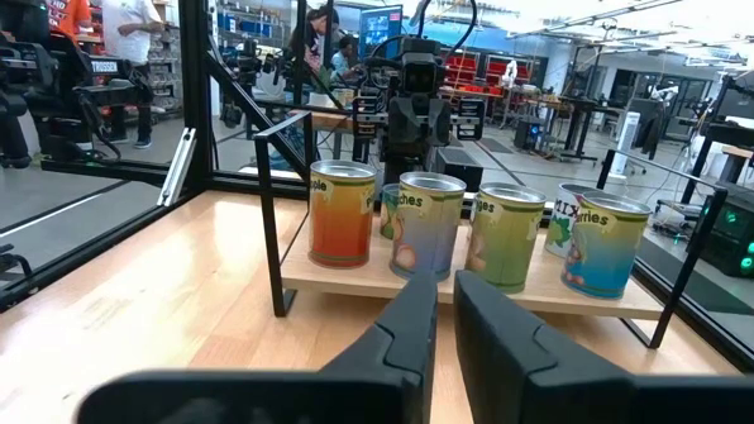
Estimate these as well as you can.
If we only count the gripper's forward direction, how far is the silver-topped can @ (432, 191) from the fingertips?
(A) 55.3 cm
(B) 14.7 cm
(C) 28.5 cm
(C) 28.5 cm
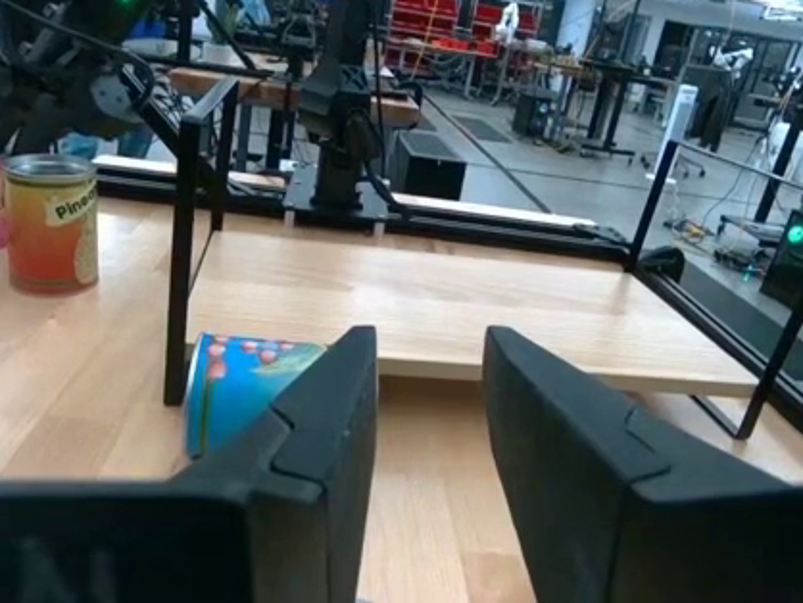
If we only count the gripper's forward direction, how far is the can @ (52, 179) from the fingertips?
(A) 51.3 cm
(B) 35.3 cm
(B) 35.3 cm
